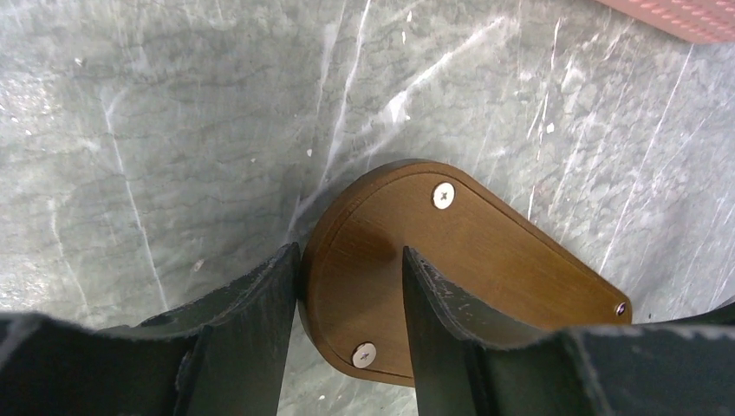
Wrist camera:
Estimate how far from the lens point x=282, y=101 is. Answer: 14.5 centimeters
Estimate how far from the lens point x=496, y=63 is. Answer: 19.9 centimeters
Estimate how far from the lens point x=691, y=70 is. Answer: 31.9 centimeters
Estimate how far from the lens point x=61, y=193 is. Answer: 11.6 centimeters
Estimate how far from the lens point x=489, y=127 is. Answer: 20.8 centimeters
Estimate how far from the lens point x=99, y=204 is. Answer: 12.2 centimeters
